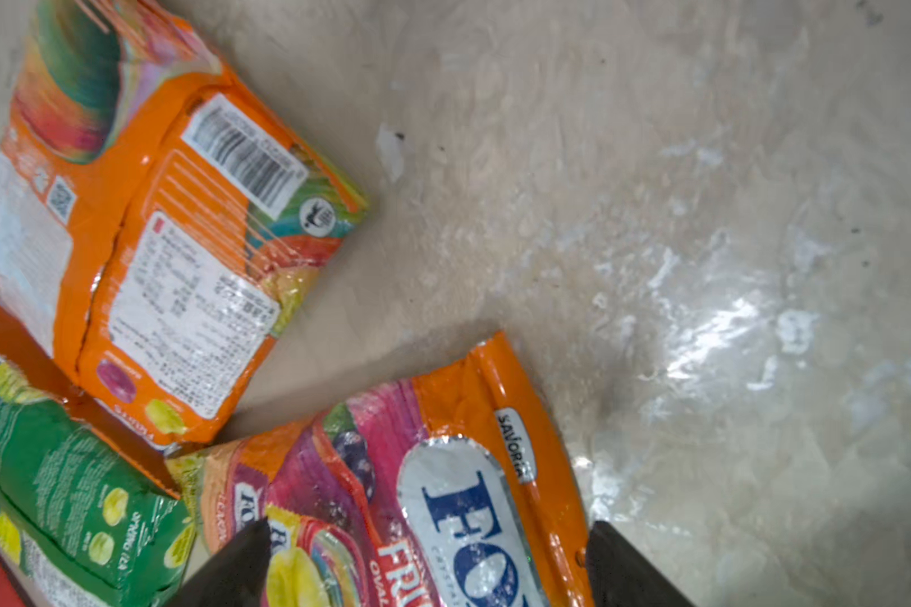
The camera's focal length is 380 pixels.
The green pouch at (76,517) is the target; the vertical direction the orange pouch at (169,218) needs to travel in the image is down.
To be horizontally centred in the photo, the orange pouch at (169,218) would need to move right.
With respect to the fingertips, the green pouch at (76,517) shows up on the left side of the frame.
